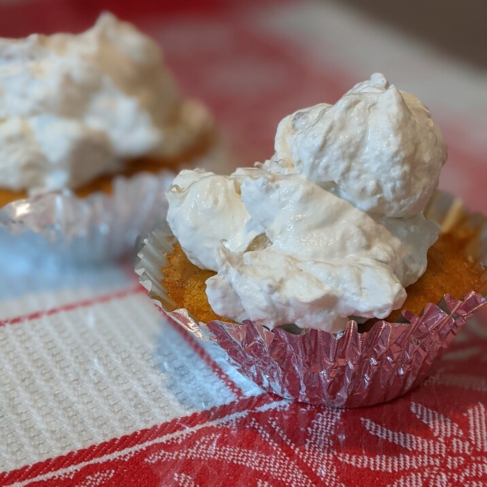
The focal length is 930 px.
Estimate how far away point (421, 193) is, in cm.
17.1
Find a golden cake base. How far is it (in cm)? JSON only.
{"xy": [420, 293], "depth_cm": 18.0}
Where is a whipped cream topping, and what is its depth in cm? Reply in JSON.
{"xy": [311, 222], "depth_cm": 17.1}
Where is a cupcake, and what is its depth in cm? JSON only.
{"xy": [324, 253], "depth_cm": 16.9}
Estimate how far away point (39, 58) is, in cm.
23.7
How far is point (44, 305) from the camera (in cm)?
21.6
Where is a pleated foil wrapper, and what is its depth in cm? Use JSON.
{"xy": [339, 352], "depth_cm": 17.1}
